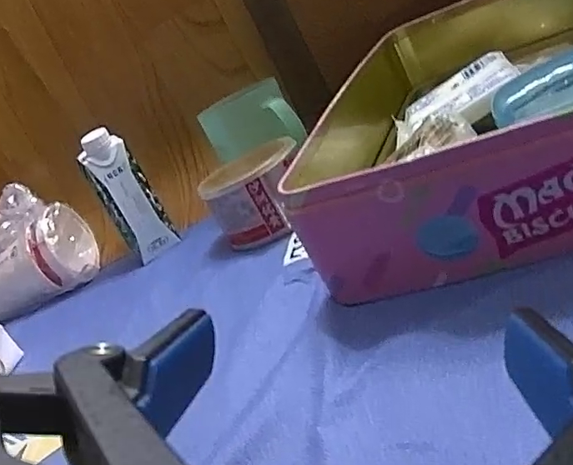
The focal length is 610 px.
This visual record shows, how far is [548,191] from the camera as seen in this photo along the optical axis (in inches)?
9.56

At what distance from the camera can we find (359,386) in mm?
262

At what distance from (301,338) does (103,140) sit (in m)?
0.329

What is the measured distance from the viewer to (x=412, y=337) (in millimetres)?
270

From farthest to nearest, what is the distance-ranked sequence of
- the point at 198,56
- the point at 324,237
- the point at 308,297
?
the point at 198,56 > the point at 308,297 > the point at 324,237

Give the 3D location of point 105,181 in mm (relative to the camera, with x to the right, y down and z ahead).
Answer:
(-169, -45, 559)

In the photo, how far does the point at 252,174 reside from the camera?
1.464ft

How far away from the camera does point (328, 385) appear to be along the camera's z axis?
270 mm

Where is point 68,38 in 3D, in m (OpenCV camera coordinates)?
(-0.236, -0.200, 0.609)

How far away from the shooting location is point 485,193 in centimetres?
25.4

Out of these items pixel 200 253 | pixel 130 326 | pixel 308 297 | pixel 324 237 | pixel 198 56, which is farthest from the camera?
pixel 198 56

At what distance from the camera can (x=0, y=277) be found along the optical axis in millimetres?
616

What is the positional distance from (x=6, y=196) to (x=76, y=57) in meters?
0.177

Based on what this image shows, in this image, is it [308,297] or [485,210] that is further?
[308,297]

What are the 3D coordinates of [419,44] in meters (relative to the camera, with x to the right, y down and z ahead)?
(0.117, -0.168, 0.527)

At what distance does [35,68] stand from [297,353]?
48.9 centimetres

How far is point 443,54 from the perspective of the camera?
0.525 meters

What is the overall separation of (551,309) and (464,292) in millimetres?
50

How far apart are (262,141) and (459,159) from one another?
0.294 m

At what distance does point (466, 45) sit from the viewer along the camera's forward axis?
1.687ft

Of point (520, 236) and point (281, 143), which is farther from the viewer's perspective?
point (281, 143)

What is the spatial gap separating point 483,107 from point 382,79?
0.114 meters

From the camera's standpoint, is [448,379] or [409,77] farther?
[409,77]
